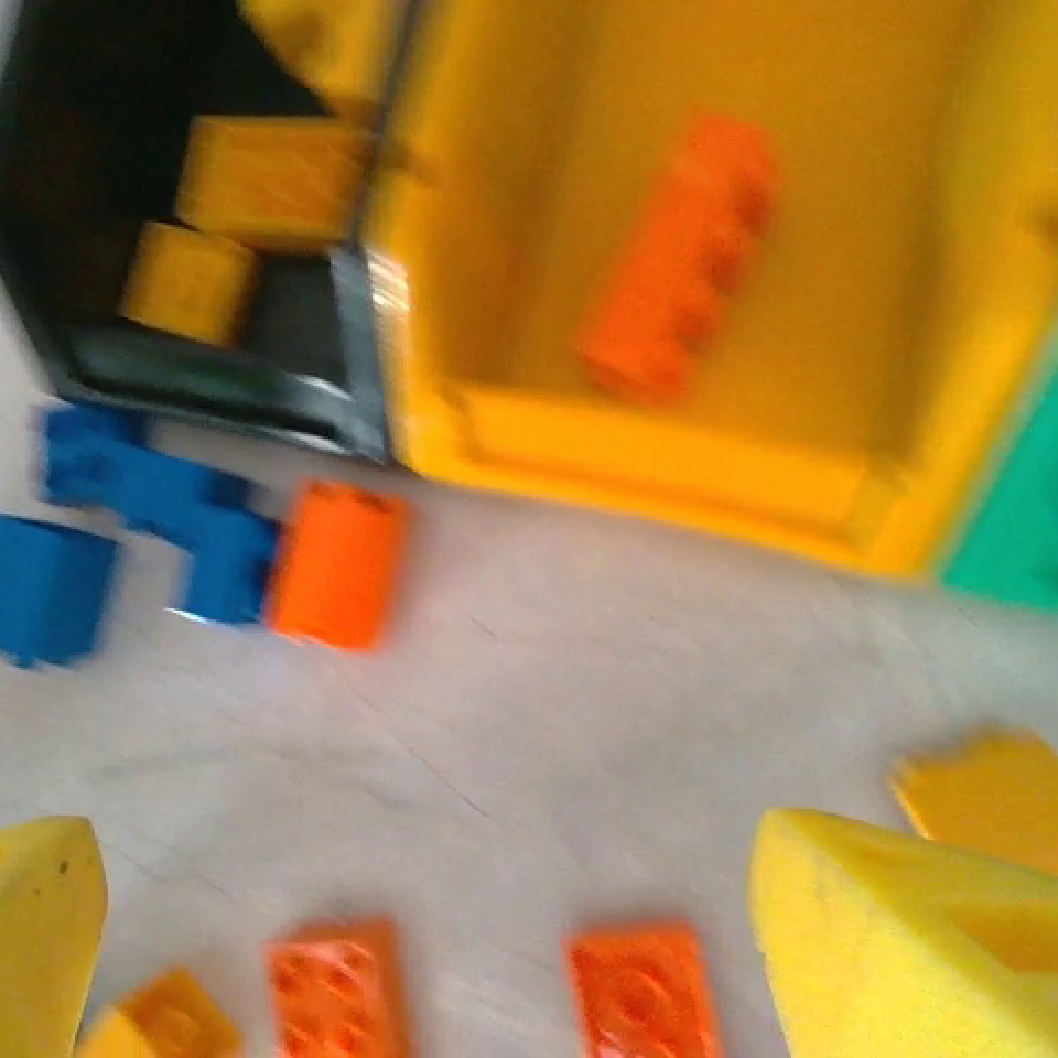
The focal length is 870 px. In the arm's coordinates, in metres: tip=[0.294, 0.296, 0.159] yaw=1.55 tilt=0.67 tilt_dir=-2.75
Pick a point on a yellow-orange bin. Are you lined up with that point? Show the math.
Yellow-orange bin: pixel (935, 126)
Where the gripper would land, going straight down: (588, 738)
Error right in the image: about 0.093 m
Error up in the image: about 0.151 m
Image right, in the arm's axes = (cos(yaw), sin(yaw)) = (cos(1.55), sin(1.55)) = (0.021, 1.000)
Image up, in the arm's axes = (-sin(yaw), cos(yaw)) = (-1.000, 0.021)
Move = error right * image right + error up * image up = 0.093 * (0.021, 1.000) + 0.151 * (-1.000, 0.021) = (-0.149, 0.096) m
Target = tip + move = (0.294, 0.296) + (-0.149, 0.096) = (0.145, 0.392) m
Length of the move = sqrt((-0.149)^2 + 0.096^2) = 0.177 m
Lined up (within 0.02 m)? 0.177 >= 0.02, so no
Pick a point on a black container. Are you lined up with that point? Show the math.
Black container: pixel (106, 78)
Where the gripper would land, going straight down: (588, 738)
Error right in the image: about -0.123 m
Error up in the image: about 0.188 m
Image right, in the arm's axes = (cos(yaw), sin(yaw)) = (cos(1.55), sin(1.55)) = (0.021, 1.000)
Image up, in the arm's axes = (-sin(yaw), cos(yaw)) = (-1.000, 0.021)
Move = error right * image right + error up * image up = -0.123 * (0.021, 1.000) + 0.188 * (-1.000, 0.021) = (-0.191, -0.119) m
Target = tip + move = (0.294, 0.296) + (-0.191, -0.119) = (0.103, 0.177) m
Length of the move = sqrt((-0.191)^2 + (-0.119)^2) = 0.225 m
Lined up (within 0.02 m)? 0.225 >= 0.02, so no
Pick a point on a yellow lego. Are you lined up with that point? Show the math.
Yellow lego: pixel (190, 281)
Where the gripper would land, going straight down: (588, 738)
Error right in the image: about -0.114 m
Error up in the image: about 0.138 m
Image right, in the arm's axes = (cos(yaw), sin(yaw)) = (cos(1.55), sin(1.55)) = (0.021, 1.000)
Image up, in the arm's axes = (-sin(yaw), cos(yaw)) = (-1.000, 0.021)
Move = error right * image right + error up * image up = -0.114 * (0.021, 1.000) + 0.138 * (-1.000, 0.021) = (-0.140, -0.111) m
Target = tip + move = (0.294, 0.296) + (-0.140, -0.111) = (0.154, 0.185) m
Length of the move = sqrt((-0.140)^2 + (-0.111)^2) = 0.179 m
Lined up (within 0.02 m)? 0.179 >= 0.02, so no
